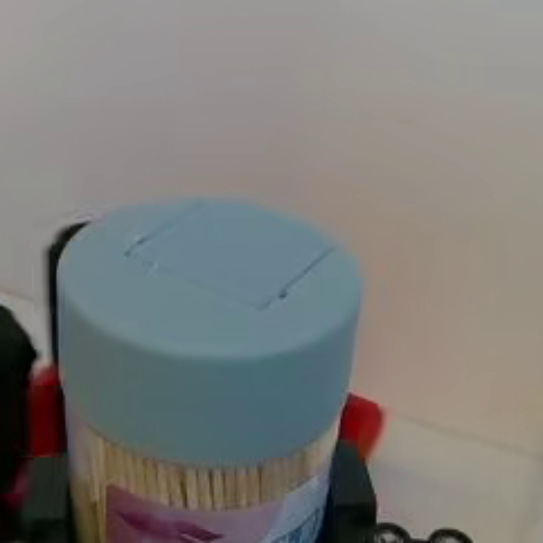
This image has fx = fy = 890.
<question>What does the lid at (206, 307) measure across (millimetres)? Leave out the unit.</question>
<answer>42</answer>
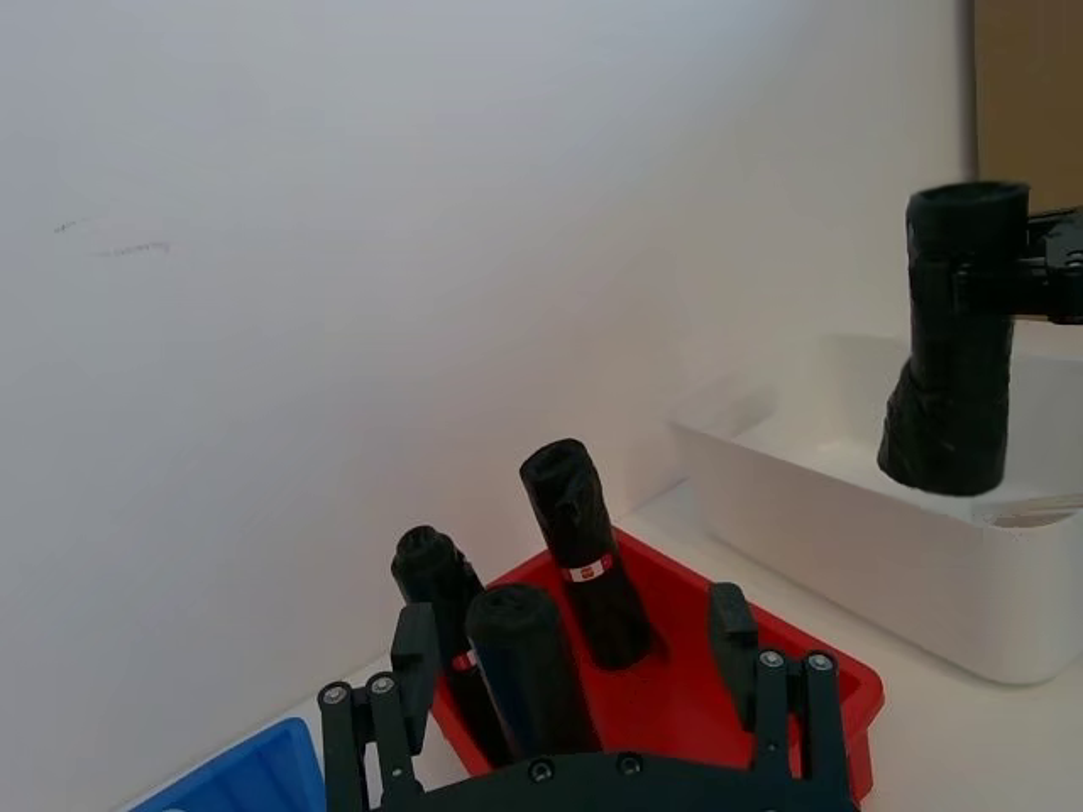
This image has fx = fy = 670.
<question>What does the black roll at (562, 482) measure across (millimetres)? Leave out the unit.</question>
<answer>39</answer>
